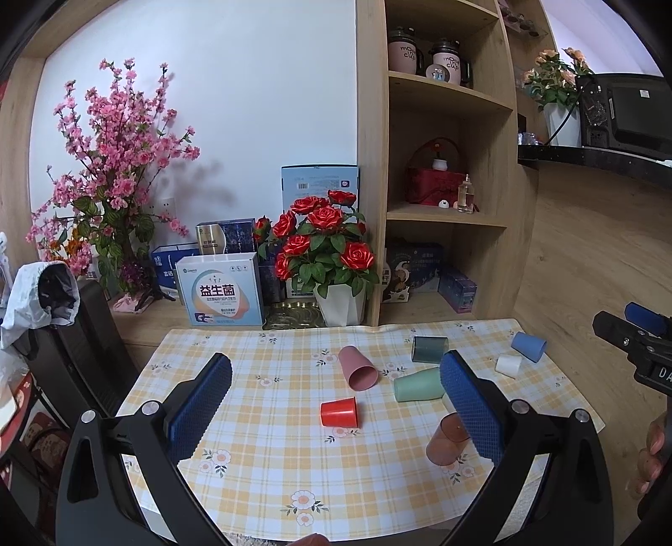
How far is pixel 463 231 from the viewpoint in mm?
941

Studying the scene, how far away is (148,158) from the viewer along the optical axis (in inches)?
23.31

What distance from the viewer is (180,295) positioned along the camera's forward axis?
0.966 metres

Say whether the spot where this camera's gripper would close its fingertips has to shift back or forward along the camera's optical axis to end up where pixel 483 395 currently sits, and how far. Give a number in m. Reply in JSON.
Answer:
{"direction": "back", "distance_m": 0.057}

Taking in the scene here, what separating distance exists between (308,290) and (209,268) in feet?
1.085

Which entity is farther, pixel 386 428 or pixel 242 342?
pixel 242 342

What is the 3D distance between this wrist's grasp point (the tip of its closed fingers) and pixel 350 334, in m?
0.634

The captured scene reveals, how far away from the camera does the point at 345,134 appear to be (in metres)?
0.878

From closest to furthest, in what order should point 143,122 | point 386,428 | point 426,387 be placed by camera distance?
point 386,428 < point 426,387 < point 143,122

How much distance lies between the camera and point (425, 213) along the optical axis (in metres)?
0.655

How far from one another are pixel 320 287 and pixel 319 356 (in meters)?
0.186

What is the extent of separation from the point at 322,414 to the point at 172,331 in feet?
2.005

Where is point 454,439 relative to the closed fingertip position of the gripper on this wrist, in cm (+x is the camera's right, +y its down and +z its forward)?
(19.5, 22.6, 19.7)

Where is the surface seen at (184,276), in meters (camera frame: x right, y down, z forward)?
(-0.492, -0.010, 0.744)

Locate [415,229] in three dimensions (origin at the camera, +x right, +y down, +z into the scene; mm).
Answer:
(334, -207, 1022)

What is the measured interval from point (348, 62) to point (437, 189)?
62.3cm

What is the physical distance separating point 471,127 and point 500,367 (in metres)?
0.845

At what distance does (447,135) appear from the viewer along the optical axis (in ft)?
2.821

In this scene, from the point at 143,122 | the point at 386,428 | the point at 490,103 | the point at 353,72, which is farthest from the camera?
the point at 353,72

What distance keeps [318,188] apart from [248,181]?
29.4 cm

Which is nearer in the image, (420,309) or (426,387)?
(426,387)

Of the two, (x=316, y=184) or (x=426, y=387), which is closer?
(x=426, y=387)

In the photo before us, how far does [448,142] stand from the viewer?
83.9 cm

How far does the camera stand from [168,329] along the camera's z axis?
79.1 cm

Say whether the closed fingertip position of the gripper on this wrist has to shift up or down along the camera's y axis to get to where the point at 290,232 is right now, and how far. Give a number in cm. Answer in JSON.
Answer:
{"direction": "up", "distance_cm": 15.0}

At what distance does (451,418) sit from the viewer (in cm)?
36.8

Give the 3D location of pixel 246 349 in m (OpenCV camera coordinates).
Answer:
(-0.251, 0.198, 0.683)
